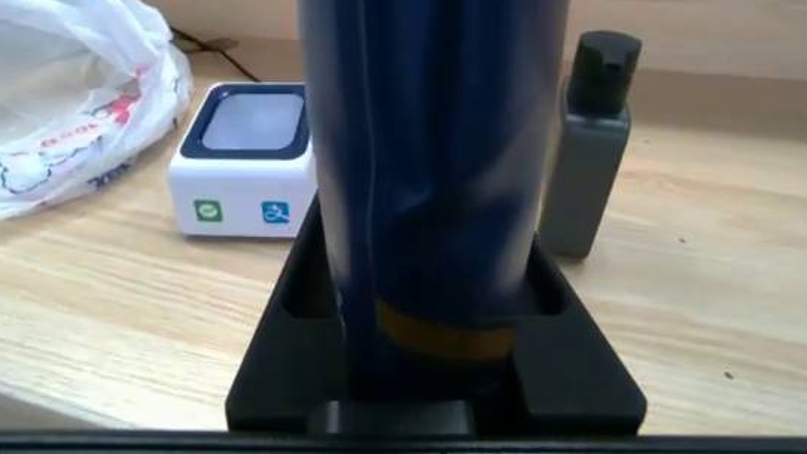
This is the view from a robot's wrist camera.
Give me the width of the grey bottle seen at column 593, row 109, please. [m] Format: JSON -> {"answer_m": 0.034}
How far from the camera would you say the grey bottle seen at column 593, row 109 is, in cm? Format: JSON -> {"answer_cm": 26.0}
